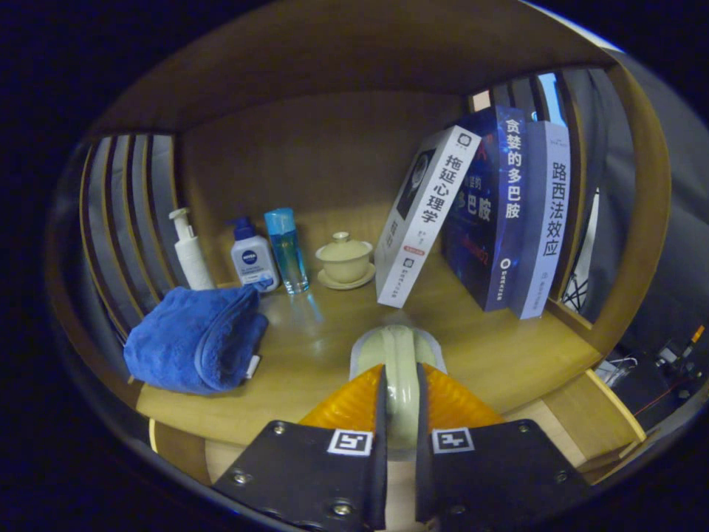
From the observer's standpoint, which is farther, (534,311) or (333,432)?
(534,311)

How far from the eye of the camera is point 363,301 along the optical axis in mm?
309

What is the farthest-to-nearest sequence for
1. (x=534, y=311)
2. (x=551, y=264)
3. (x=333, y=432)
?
(x=534, y=311) > (x=551, y=264) > (x=333, y=432)

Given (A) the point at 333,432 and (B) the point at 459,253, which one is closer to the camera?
(A) the point at 333,432

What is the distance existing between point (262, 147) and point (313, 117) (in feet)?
0.319

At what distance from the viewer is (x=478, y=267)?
256 millimetres

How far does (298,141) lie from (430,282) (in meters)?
0.326

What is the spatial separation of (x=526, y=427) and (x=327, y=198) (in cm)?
39.5

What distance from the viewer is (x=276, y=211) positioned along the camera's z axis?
0.304 meters

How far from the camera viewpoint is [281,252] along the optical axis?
326 mm

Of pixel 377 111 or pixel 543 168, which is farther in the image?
pixel 377 111

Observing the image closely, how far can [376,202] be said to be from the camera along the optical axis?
1.270ft

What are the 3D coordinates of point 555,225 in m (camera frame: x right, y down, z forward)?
(0.186, -0.048, 0.169)

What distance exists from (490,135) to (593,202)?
81.2cm

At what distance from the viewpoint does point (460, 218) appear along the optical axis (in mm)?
294

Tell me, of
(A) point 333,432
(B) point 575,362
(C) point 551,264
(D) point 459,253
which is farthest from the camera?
(D) point 459,253

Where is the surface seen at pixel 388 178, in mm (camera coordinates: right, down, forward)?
(49, -165, 371)

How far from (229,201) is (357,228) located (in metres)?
0.234

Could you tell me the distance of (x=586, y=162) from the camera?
0.136m

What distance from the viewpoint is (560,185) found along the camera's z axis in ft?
0.494

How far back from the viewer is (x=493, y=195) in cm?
19.9

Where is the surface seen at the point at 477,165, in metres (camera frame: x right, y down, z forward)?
(0.128, -0.129, 0.219)

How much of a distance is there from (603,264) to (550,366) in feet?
2.968
